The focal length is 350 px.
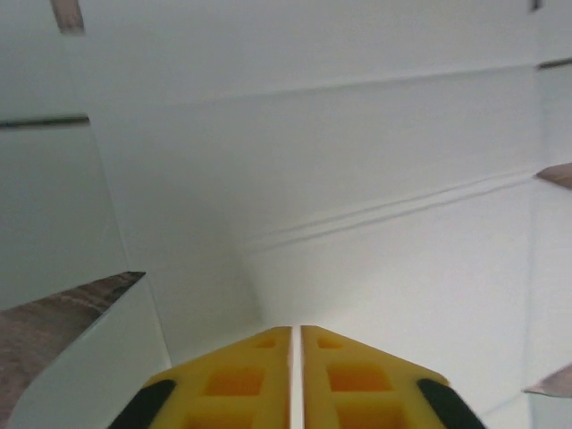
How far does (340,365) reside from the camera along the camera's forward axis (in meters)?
0.070

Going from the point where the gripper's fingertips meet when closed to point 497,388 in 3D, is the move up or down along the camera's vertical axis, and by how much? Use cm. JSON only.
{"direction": "down", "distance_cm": 4.0}

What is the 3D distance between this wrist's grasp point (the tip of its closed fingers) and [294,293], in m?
0.018

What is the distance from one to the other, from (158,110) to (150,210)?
0.082ft

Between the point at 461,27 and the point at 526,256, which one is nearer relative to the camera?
the point at 461,27

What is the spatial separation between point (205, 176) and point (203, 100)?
1.9 centimetres

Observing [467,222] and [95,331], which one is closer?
[95,331]

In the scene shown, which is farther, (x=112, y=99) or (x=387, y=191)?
(x=387, y=191)

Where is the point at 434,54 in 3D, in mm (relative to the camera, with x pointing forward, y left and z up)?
(110, -46, 51)

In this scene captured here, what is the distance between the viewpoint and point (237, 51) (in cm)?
8.9

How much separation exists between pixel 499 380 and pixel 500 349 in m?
0.015

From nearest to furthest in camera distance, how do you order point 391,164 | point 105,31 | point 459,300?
point 105,31
point 391,164
point 459,300

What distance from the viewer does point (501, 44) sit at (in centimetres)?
11.9

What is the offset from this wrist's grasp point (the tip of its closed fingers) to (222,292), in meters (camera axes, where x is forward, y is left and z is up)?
(0.007, 0.021, 0.013)

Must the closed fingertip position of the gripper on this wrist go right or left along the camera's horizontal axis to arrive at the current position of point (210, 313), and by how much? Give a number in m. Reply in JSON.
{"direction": "left", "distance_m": 0.024}

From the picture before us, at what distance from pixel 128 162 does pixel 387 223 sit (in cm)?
7.9

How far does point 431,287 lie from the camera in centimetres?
12.7

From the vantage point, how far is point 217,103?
0.090 meters

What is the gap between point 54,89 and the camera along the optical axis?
0.077m

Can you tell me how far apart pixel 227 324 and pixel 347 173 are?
0.057m

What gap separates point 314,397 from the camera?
0.192ft

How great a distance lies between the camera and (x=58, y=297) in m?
0.085

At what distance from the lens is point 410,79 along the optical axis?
109mm

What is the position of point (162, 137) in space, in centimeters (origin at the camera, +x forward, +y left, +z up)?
(8.7, 3.2, 1.9)

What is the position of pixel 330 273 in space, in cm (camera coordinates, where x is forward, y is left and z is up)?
(11.1, -1.3, -1.9)

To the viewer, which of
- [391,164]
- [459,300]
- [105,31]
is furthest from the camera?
[459,300]

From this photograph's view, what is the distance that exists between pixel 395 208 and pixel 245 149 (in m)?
0.053
